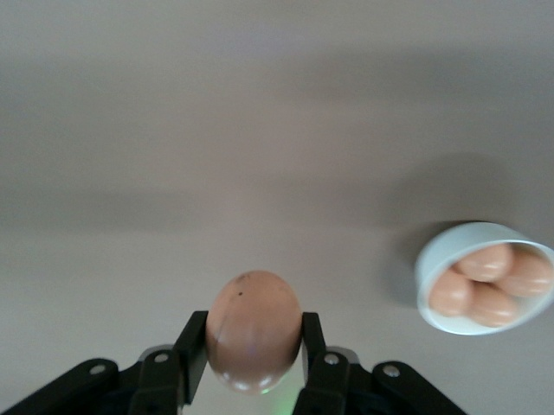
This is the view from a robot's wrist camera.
In this photo, does the point at (531, 295) lie less than 13 centimetres from the point the shot was taken from? -> no
Find an orange-brown egg. Give the pixel, then the depth in centimeters. Answer "none" if you can't see it. -> (253, 306), 14.2 centimetres
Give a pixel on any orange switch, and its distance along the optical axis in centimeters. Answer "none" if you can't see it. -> none
Please tell me the depth of the round white bowl as seen from the camera. Tell me briefly. Answer "none" if you can't see it. -> About 30.2 centimetres from the camera.
